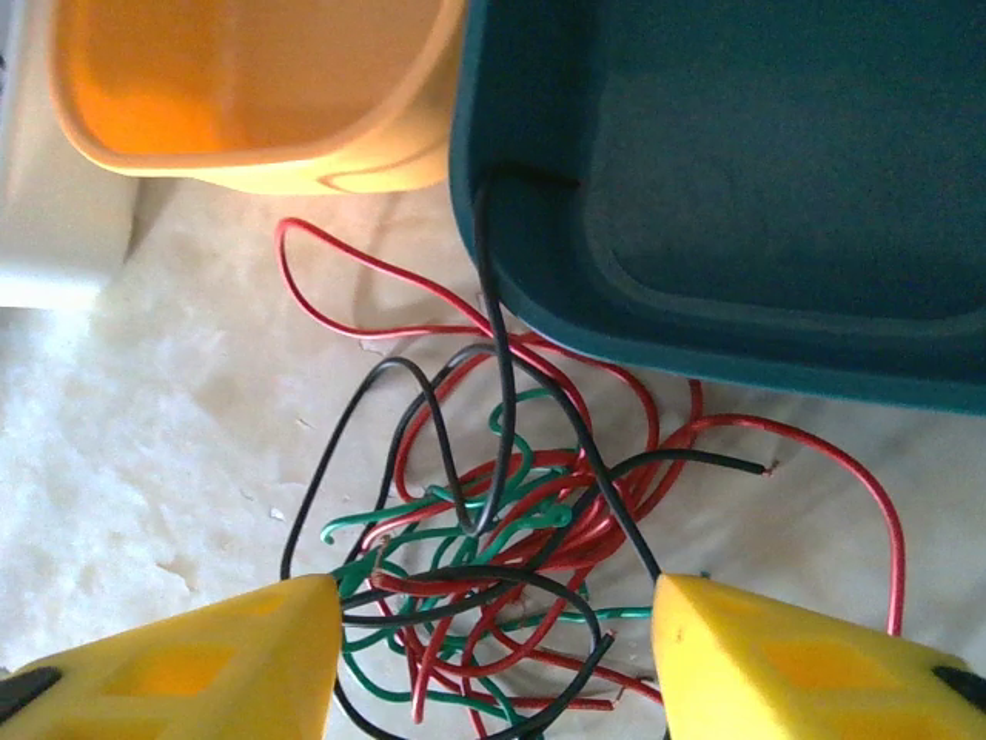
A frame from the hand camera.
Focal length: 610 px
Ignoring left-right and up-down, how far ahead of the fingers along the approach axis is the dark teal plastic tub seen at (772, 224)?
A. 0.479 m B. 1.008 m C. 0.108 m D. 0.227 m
C
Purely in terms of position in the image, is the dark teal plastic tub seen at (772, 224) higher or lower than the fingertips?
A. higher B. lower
A
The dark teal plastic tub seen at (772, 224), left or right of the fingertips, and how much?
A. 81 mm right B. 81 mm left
A
